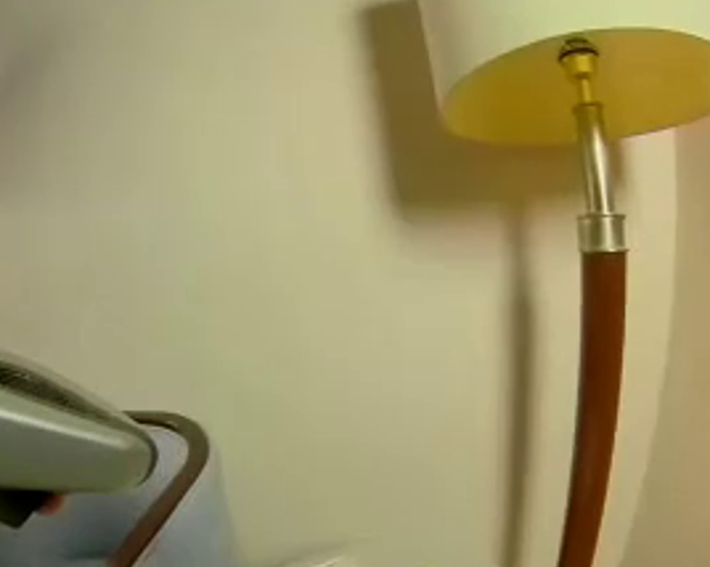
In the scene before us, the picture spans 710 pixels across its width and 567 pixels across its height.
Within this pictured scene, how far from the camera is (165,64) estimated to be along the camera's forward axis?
0.823 metres

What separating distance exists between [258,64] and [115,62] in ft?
1.137

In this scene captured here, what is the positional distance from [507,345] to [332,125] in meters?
0.562

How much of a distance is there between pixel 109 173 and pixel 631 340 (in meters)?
1.206

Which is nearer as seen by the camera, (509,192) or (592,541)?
(592,541)

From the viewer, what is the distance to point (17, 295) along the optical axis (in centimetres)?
89.5

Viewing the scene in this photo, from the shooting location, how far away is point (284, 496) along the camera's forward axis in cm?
86.2

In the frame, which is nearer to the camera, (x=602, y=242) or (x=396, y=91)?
(x=602, y=242)

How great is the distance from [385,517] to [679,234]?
926 mm

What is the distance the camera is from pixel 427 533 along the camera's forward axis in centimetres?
83.6

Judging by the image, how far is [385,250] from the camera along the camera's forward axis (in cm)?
80.7

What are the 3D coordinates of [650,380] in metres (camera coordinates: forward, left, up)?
(0.765, -0.671, -0.181)

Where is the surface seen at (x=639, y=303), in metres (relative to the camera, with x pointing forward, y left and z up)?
(0.762, -0.607, -0.012)

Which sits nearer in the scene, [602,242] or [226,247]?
[602,242]

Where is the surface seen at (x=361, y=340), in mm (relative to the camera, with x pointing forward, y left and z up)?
(822, -14, -117)

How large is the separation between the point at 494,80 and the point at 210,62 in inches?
23.48

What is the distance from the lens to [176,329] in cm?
85.9

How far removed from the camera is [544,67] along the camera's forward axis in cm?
52.3

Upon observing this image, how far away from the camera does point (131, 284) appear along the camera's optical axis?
2.830 feet

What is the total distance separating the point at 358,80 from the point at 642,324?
76.6 cm

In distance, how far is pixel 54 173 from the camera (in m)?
0.861
